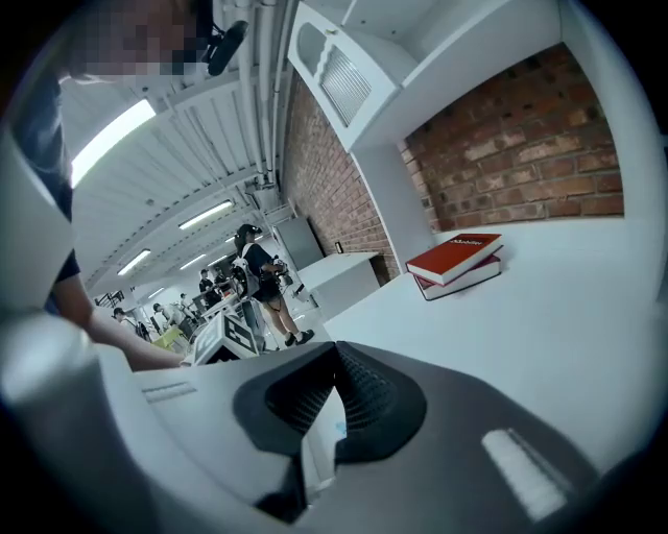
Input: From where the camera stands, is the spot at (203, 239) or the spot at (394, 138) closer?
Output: The spot at (394, 138)
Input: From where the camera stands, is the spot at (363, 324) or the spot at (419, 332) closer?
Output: The spot at (419, 332)
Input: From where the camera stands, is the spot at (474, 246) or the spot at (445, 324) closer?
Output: The spot at (445, 324)
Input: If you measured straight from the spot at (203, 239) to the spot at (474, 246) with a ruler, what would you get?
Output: 4.283 m
